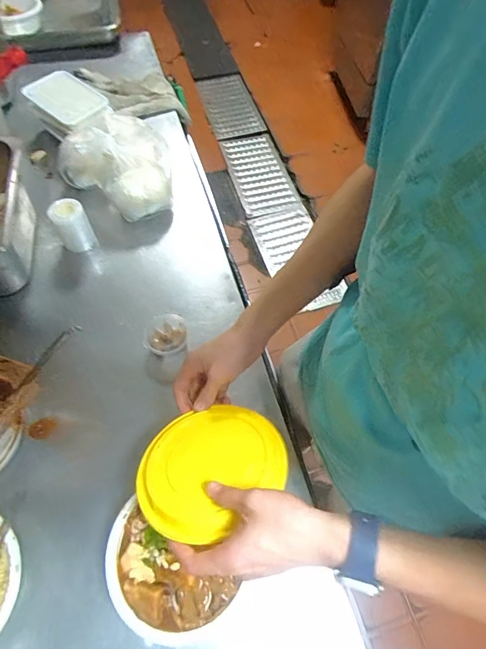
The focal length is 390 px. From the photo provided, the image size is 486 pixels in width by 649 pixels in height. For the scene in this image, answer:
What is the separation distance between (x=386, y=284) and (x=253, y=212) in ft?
5.47

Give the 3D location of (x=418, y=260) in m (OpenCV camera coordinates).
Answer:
(0.114, -0.042, 0.254)

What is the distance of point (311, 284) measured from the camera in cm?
48.0

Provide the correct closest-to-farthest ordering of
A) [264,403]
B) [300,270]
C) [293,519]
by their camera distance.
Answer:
[293,519] < [300,270] < [264,403]

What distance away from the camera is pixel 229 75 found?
2482mm

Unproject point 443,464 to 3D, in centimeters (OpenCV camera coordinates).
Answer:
(13.0, 9.1, 25.4)

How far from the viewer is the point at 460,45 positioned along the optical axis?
0.664 feet

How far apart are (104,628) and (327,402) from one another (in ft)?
1.25

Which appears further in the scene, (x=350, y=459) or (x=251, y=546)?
(x=350, y=459)

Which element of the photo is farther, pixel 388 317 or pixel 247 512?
pixel 247 512

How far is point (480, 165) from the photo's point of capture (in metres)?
0.20

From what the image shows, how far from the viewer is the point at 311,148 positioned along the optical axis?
2023 millimetres

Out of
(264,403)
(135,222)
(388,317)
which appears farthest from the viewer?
(135,222)

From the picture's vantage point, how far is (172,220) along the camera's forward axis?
798 millimetres

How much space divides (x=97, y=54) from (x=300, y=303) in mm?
1023

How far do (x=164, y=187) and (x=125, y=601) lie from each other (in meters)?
0.66

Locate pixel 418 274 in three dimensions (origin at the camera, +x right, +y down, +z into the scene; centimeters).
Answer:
(11.6, -3.3, 25.8)

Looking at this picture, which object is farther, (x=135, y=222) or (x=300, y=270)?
(x=135, y=222)

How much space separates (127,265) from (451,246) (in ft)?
1.97

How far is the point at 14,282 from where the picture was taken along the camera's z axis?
0.66 m

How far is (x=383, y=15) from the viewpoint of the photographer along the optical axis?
7.252 ft

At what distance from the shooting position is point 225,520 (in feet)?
1.23

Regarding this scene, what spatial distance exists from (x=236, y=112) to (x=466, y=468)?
2468 millimetres
